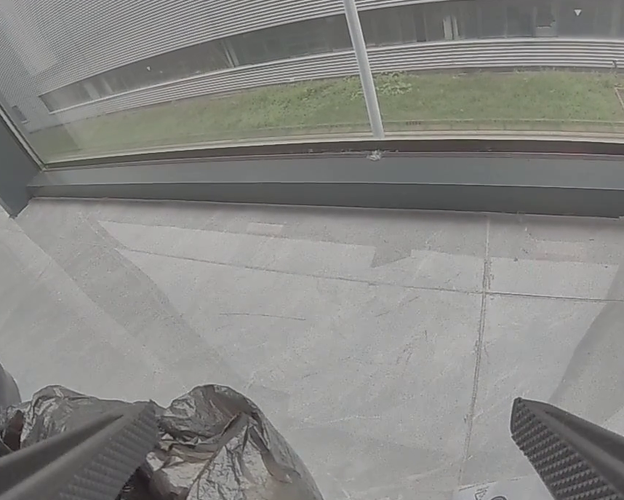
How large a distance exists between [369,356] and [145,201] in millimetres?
544

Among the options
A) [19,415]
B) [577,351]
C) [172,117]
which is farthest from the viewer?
[172,117]

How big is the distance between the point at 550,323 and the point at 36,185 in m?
1.138

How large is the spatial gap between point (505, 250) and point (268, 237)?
0.314 m

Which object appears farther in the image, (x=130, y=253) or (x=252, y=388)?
(x=130, y=253)

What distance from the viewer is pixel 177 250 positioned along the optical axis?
1.901 feet

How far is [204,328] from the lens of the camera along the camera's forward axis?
18.24 inches

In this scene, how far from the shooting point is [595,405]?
10.86 inches

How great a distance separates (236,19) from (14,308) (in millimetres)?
655

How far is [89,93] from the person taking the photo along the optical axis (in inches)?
25.93

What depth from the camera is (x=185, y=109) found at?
2.006 feet

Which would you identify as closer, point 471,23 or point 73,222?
point 471,23

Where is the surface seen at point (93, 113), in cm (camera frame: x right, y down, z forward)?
(-46.1, -27.7, 70.1)

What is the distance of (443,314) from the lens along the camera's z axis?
384 millimetres

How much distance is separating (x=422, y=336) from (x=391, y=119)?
295 mm

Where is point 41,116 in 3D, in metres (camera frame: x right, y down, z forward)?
(-0.662, -0.311, 0.771)

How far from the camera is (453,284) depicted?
40.2 centimetres

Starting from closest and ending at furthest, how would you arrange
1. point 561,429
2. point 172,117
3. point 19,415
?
point 561,429 → point 19,415 → point 172,117

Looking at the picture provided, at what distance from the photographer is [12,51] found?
63.5cm

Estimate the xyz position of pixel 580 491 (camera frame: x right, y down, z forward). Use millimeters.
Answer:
(54, 51, 60)

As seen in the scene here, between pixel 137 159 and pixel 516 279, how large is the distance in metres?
0.724

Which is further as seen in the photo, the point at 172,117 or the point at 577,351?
the point at 172,117

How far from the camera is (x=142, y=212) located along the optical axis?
0.683 m
